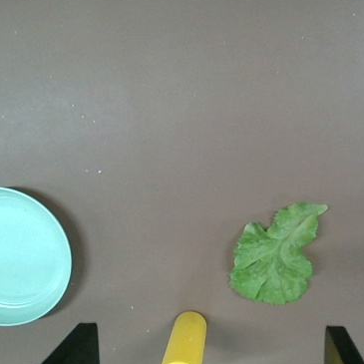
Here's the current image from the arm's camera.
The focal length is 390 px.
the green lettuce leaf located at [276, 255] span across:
4 inches
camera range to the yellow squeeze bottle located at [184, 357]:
17 inches
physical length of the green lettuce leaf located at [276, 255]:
6 inches
